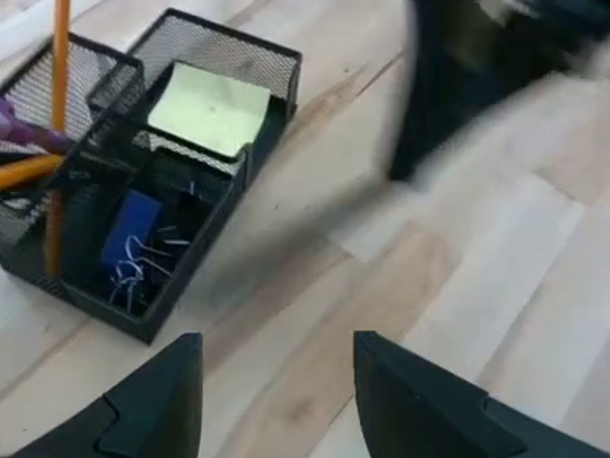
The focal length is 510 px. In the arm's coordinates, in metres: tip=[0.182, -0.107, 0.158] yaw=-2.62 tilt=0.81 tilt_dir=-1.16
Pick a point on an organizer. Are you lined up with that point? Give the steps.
Organizer: pixel (137, 177)
Spot straight below the gripper: (218, 448)
Offset right in the picture ≈ -0.050 m
Offset up in the picture ≈ 0.148 m
Picture right, in the arm's axes = (cos(yaw), sin(yaw)) = (cos(-2.62), sin(-2.62)) = (-0.867, -0.498)
Picture up, in the arm's axes = (-sin(yaw), cos(yaw)) = (0.498, -0.867)
Move = offset right · picture right + offset up · picture up = -0.050 · (-0.867, -0.498) + 0.148 · (0.498, -0.867) = (0.117, -0.103) m
New position = tip + move = (0.182, -0.107) + (0.117, -0.103) = (0.299, -0.210) m
Distance to move = √(0.117² + (-0.103)²) = 0.156 m
Lined up (within 0.02 m)? 0.156 ≥ 0.02, so no
